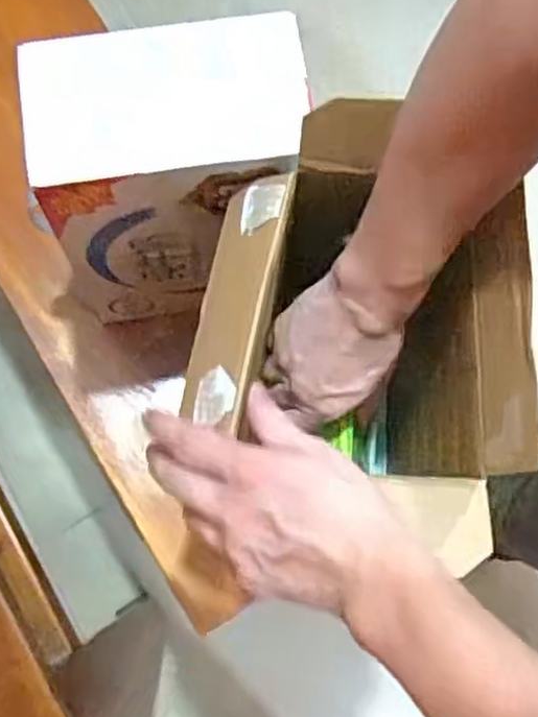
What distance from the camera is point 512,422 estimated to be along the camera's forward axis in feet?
1.446

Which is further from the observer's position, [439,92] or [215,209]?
[215,209]

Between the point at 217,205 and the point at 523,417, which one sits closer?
the point at 523,417

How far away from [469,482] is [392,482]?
4.7 centimetres

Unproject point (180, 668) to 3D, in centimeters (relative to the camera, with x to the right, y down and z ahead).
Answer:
(-13.8, 47.6, 119.2)

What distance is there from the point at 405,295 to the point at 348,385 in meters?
0.081

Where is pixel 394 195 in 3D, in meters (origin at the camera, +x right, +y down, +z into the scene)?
(0.069, -0.090, 0.419)

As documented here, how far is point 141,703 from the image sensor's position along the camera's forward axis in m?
1.181

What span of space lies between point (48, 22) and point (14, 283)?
34.5cm

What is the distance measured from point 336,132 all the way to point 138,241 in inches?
8.26

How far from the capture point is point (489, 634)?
0.341 metres

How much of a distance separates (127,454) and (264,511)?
16.60 inches

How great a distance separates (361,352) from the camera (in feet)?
1.660

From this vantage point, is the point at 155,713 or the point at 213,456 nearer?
the point at 213,456

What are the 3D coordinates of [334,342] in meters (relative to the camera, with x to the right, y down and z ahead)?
(0.043, -0.011, 0.511)

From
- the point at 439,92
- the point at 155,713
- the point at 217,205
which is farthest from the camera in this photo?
the point at 155,713

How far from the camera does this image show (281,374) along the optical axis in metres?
0.547

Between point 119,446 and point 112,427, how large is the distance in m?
0.021

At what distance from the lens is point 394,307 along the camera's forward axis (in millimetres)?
477

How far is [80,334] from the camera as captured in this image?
81.6 cm

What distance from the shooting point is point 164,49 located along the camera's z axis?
1.722 feet

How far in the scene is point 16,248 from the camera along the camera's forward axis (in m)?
0.842

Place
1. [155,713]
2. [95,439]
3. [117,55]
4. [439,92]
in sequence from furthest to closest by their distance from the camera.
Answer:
[155,713], [95,439], [117,55], [439,92]
